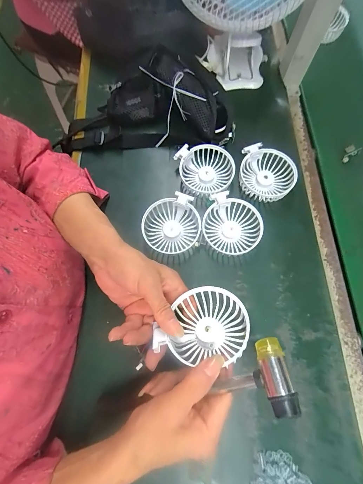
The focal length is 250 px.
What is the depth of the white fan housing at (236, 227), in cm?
38.6
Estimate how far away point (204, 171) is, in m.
0.397
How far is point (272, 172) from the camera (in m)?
0.392
